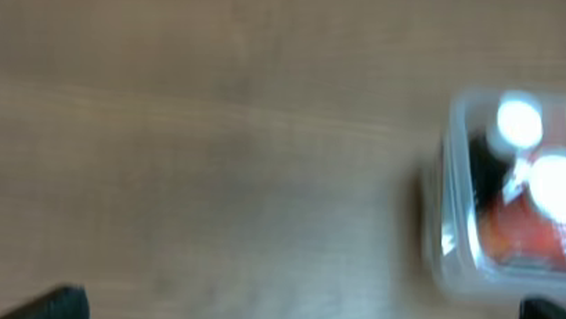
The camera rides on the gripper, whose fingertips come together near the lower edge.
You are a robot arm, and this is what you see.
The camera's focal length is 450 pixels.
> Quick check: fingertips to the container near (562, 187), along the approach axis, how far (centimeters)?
14.2 centimeters
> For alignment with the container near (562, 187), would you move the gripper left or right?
right
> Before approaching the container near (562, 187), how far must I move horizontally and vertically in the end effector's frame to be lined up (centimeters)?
14.4 centimeters to the right, 5.3 centimeters down
